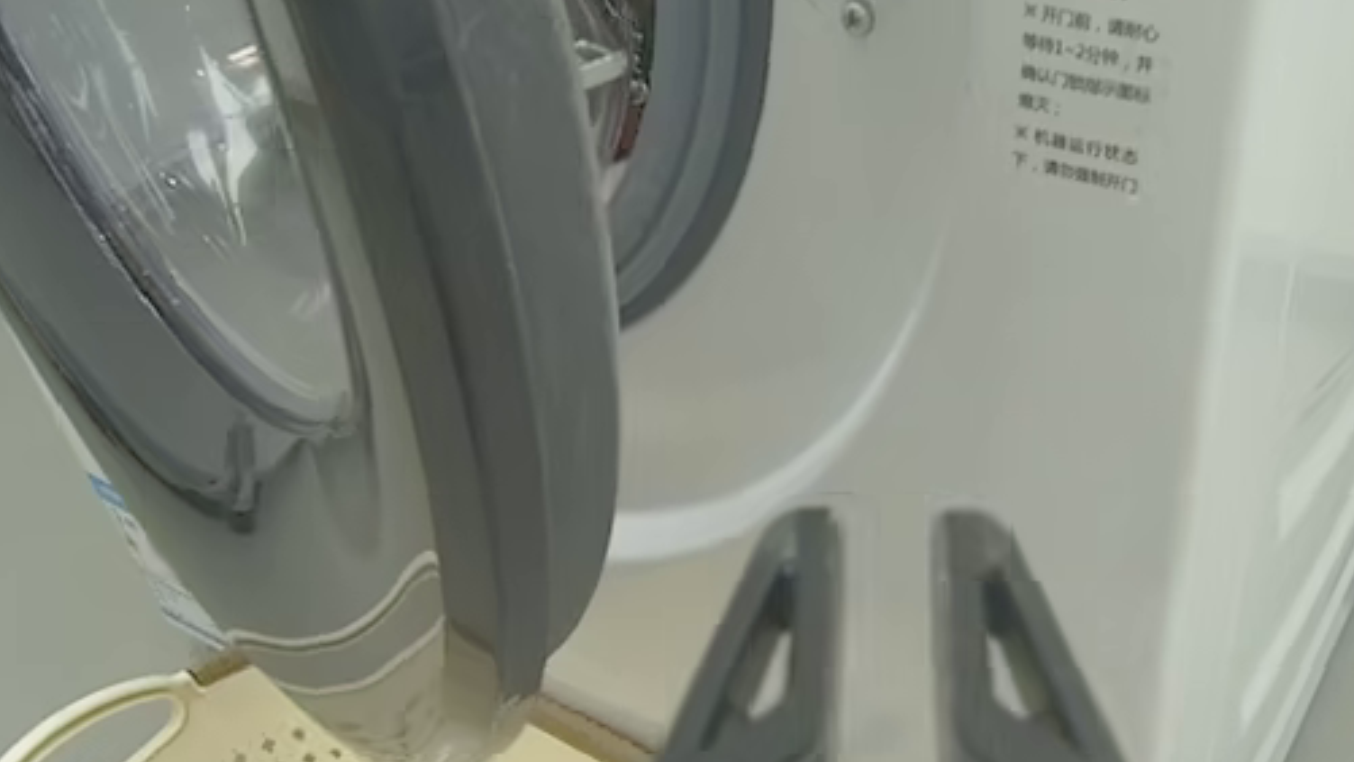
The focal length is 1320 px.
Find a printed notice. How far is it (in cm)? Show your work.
Pixel: (1085, 33)
Opposite edges: (1017, 73), (1152, 86)
Apparent span = √((1152 - 1017)² + (86 - 73)²) = 136 px
Real span ≈ 2.9 cm
Depth = focal length · real span / apparent span = 1320 · 2.9 / 136 = 28.1 cm
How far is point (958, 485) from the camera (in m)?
0.352
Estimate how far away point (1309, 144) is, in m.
0.301
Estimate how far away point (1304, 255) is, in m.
0.332
